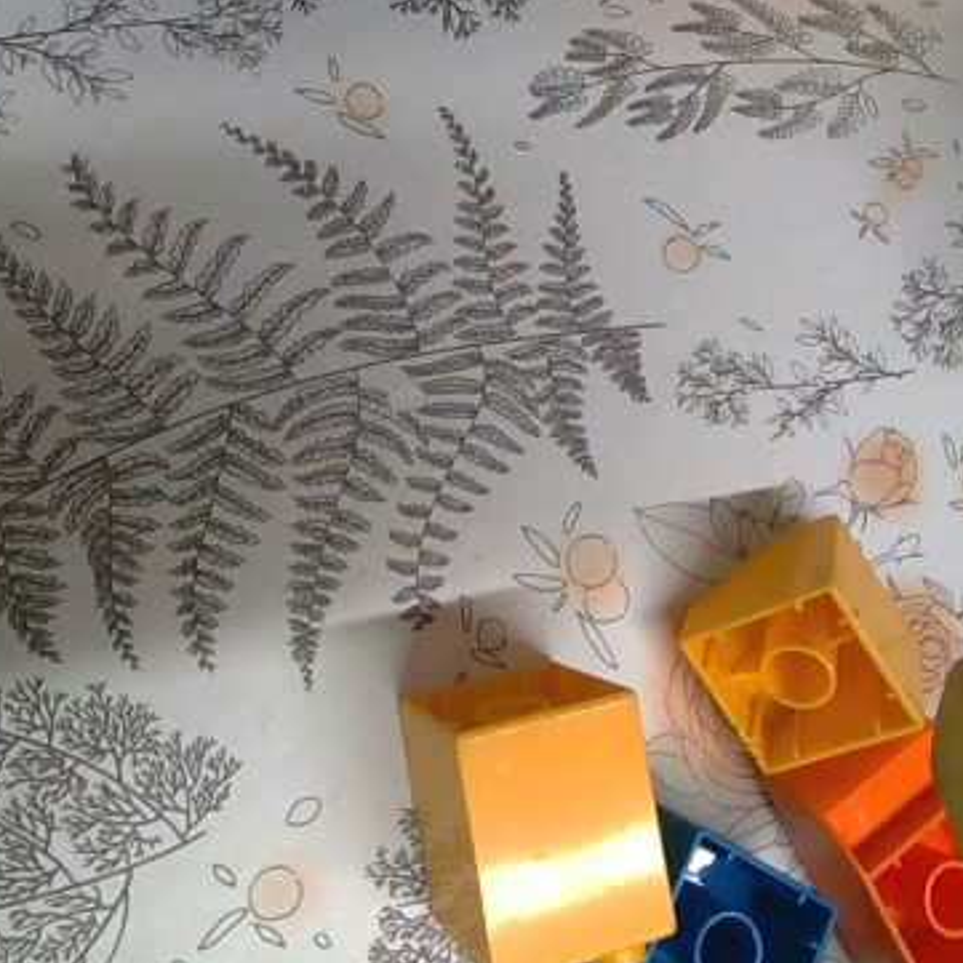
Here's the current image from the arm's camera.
(1) Suppose I flip the picture like a mirror. Where does the blue brick at (737, 924) land relative to the yellow brick at (537, 812): left or right?
Solution: Left.
(2) Assuming grippers parked at each side edge of the image and the closer one picks things up, will the left gripper pick up the blue brick at (737, 924)?
Solution: No.
